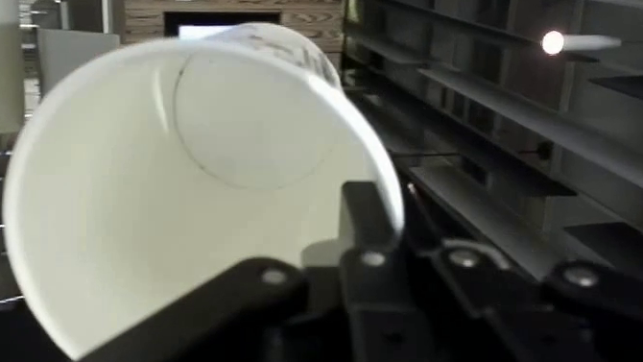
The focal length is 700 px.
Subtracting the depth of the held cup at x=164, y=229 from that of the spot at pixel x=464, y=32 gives 334cm.
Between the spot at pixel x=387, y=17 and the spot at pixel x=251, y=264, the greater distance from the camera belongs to the spot at pixel x=387, y=17.
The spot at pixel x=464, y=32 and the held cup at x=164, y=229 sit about 350cm from each other.
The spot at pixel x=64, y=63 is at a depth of 287cm.
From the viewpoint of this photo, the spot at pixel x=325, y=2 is 394cm away.
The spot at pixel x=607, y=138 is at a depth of 269cm.
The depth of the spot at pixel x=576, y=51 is 260cm.
